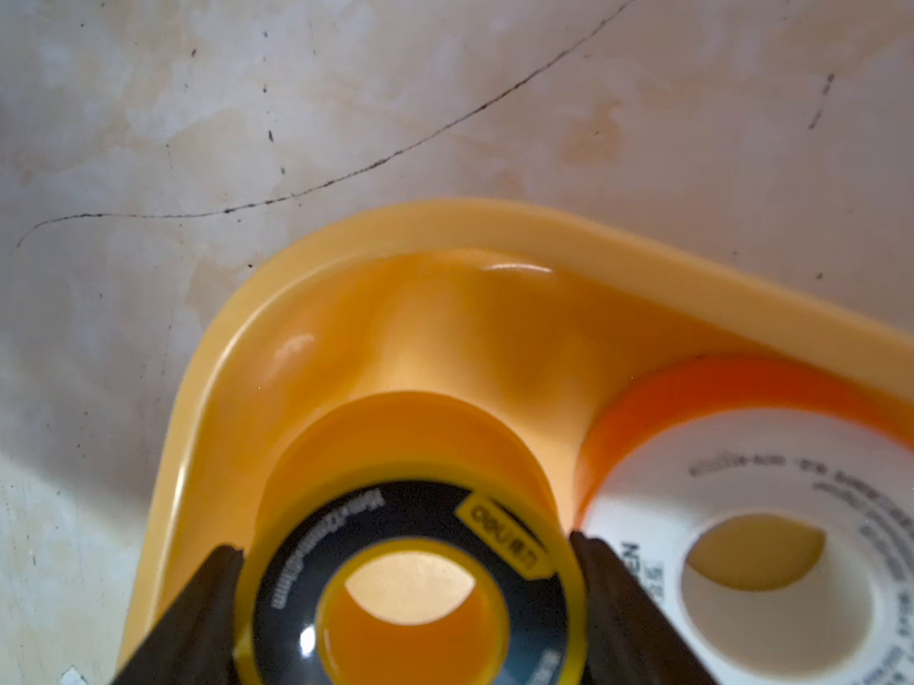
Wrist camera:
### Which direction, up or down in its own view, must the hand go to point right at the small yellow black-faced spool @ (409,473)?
Up.

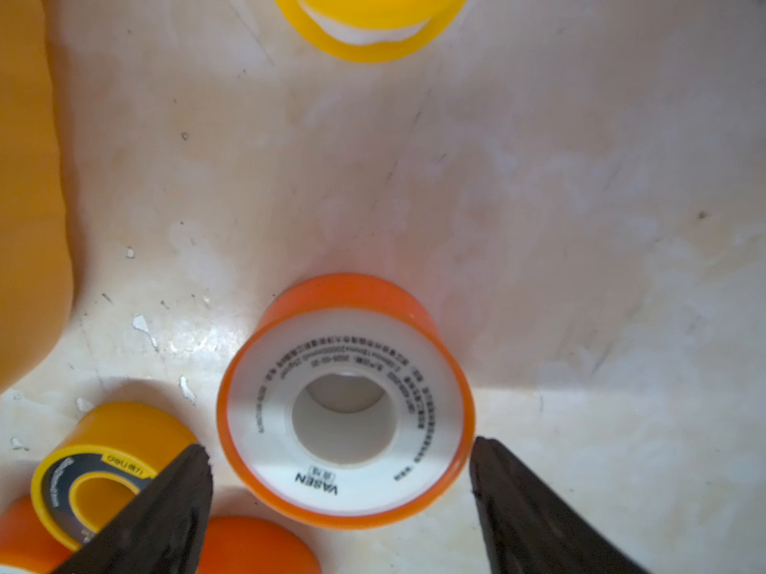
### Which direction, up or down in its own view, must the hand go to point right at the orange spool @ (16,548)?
Down.

